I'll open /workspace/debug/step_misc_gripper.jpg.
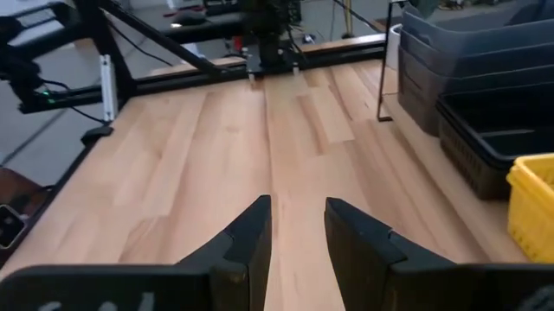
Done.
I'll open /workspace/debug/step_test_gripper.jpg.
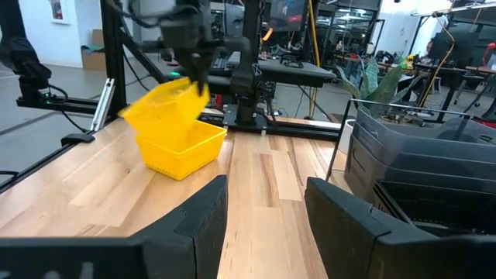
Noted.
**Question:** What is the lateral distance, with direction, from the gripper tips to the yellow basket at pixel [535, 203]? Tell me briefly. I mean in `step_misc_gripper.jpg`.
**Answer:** Should be 162 mm right.

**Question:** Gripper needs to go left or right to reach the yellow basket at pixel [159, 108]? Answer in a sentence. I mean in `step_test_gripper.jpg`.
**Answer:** Pretty sure it's left.

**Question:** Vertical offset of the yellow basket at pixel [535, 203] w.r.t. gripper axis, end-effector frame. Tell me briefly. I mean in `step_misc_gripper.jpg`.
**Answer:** 39 mm down in the tool frame.

